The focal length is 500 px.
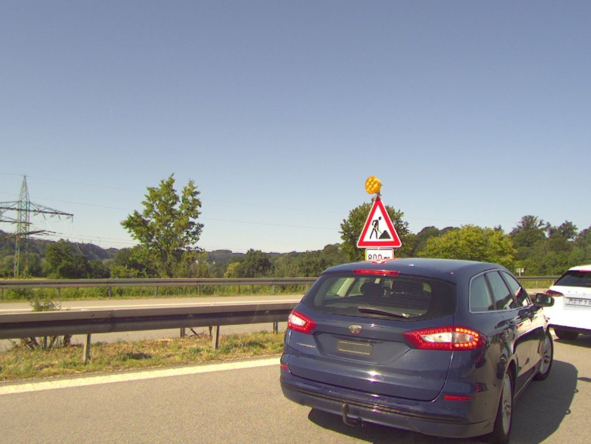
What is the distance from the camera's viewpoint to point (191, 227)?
28.1 metres

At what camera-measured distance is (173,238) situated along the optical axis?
2717cm

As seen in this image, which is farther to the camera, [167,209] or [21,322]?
[167,209]

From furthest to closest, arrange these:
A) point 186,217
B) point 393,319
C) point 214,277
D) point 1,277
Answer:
1. point 186,217
2. point 214,277
3. point 1,277
4. point 393,319

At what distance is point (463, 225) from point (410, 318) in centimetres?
4696

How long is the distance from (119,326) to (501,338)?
14.9ft

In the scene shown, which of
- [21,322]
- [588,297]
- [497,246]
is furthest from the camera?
[497,246]

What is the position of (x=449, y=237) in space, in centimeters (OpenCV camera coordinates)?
(1399, 141, 4843)

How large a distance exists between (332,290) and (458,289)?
151 centimetres

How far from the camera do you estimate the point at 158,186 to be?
2813 centimetres

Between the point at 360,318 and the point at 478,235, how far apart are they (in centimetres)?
4633

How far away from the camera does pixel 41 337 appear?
6903 mm

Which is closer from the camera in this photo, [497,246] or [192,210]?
[192,210]

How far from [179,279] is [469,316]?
59.8 feet

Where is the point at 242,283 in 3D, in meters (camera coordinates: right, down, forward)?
(-2.82, 3.09, 26.02)

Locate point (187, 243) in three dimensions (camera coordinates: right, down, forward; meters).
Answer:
(-6.41, 1.22, 29.05)

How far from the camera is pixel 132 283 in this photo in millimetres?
22389

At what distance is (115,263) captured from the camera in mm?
27856

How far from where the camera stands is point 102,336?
31.5ft

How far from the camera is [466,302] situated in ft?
12.8

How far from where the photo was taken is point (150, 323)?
21.6 feet

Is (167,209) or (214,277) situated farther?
(167,209)

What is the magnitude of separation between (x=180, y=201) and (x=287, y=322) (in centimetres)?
2404
